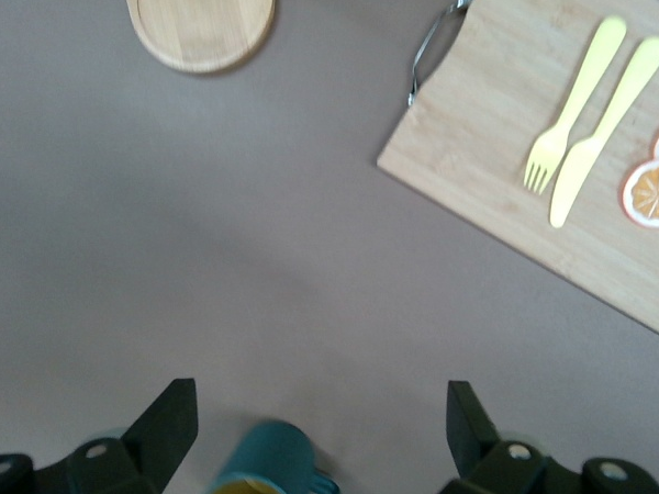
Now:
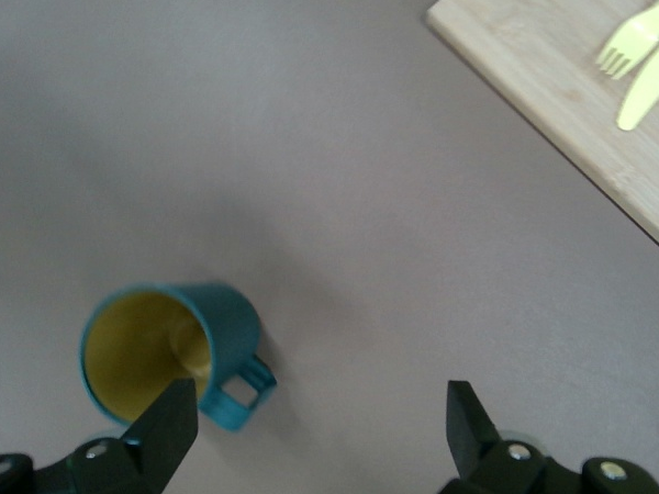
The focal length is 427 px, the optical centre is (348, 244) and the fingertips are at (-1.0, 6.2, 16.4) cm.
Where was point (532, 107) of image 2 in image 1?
[480, 224]
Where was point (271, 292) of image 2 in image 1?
[312, 415]
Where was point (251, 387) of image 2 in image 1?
out of view
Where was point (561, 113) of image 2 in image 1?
[505, 224]
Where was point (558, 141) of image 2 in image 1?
[507, 244]
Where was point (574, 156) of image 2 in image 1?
[523, 254]
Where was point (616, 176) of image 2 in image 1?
[559, 264]
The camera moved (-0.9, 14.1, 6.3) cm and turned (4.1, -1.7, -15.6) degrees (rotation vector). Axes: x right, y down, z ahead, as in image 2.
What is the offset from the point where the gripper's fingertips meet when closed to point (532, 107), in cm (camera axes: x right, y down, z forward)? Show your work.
Same point in image 1: (480, 224)
Lens distortion: small
Corrected for the turn = (480, 224) rotated by (-4.1, 1.7, 15.6) degrees = (491, 293)
Disparity in y = 293 − 107 = 186 px
Pixels from centre = 293 − 244 = 49 px
Depth = (focal length × move down − pixels from centre × move ahead) ÷ disparity = (427 × 14.1 − 49 × 6.3) ÷ 186 = (6020.7 − 308.7) ÷ 186 = 5712 ÷ 186 = 30.7 cm
Right of the camera = (x − centre x) × depth ÷ focal length = (532 − 348) × 30.7 ÷ 427 = 13.2 cm
Down from the camera = (y − centre y) × depth ÷ focal length = (107 − 244) × 30.7 ÷ 427 = -9.8 cm
From the fingertips = (right, down, depth) − fingertips = (13.2, -9.8, 30.7) − (-1.0, 6.2, 16.4) = (14.2, -16.0, 14.3) cm
Between the fingers? no
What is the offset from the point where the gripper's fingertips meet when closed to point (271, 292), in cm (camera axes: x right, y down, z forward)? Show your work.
Same point in image 1: (312, 415)
Lens distortion: small
Corrected for the turn = (312, 415) rotated by (-4.1, 1.7, 15.6) degrees = (274, 436)
Disparity in y = 436 − 292 = 144 px
Pixels from centre = 436 − 244 = 192 px
Depth = (focal length × move down − pixels from centre × move ahead) ÷ disparity = (427 × 14.1 − 192 × 6.3) ÷ 144 = (6020.7 − 1209.6) ÷ 144 = 4811.1 ÷ 144 = 33.4 cm
Right of the camera = (x − centre x) × depth ÷ focal length = (271 − 348) × 33.4 ÷ 427 = -6.0 cm
Down from the camera = (y − centre y) × depth ÷ focal length = (292 − 244) × 33.4 ÷ 427 = 3.8 cm
From the fingertips = (right, down, depth) − fingertips = (-6.0, 3.8, 33.4) − (-1.0, 6.2, 16.4) = (-5.0, -2.4, 17.0) cm
Between the fingers? no
